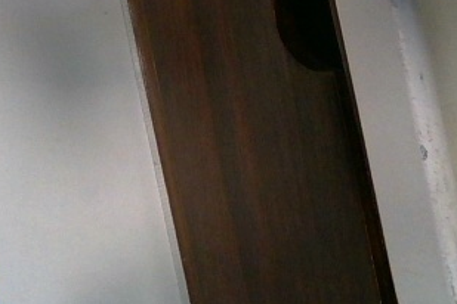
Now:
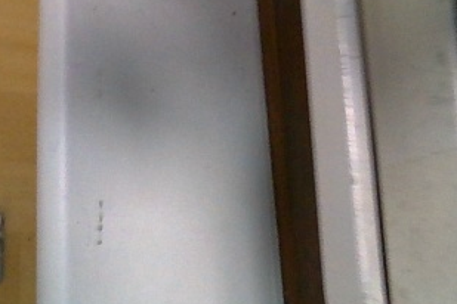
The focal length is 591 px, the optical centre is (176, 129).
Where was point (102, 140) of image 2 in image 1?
out of view
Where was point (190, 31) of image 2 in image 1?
out of view
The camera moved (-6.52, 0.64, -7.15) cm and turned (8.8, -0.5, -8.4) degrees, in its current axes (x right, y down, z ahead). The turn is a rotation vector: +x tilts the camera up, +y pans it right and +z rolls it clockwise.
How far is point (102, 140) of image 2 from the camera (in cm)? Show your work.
In image 1: out of view, so can't triangulate
Depth ≈ 28.8 cm
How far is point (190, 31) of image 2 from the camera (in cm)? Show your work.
In image 1: out of view, so can't triangulate
Depth ≈ 32.8 cm
